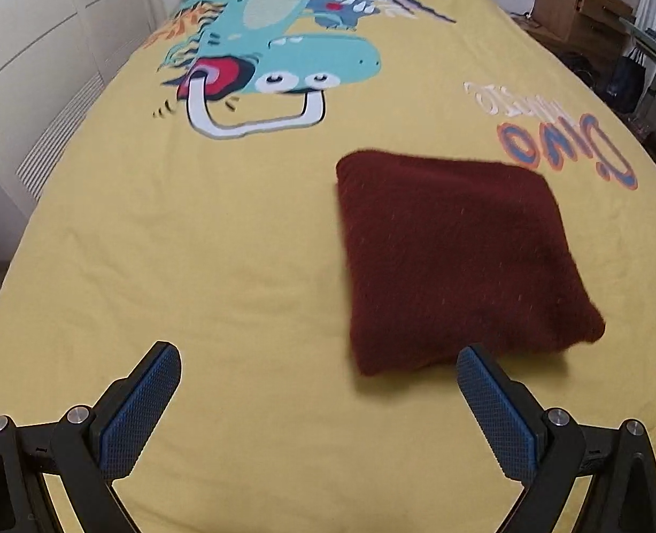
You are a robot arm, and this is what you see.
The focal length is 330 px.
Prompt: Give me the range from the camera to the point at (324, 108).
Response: About 20.6 inches.

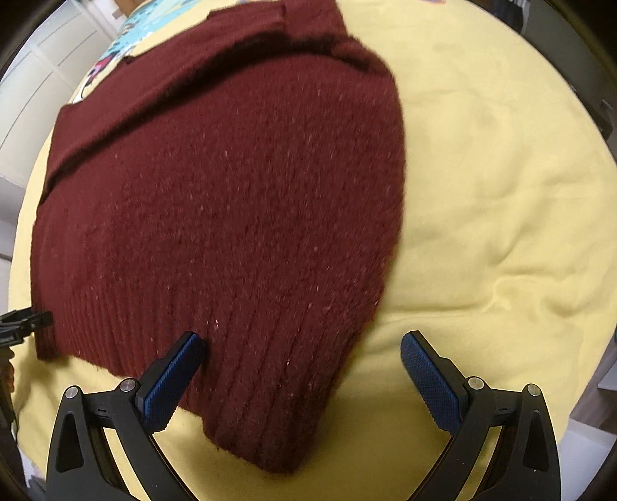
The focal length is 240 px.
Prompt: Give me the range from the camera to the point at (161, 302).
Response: About 4.7 inches.

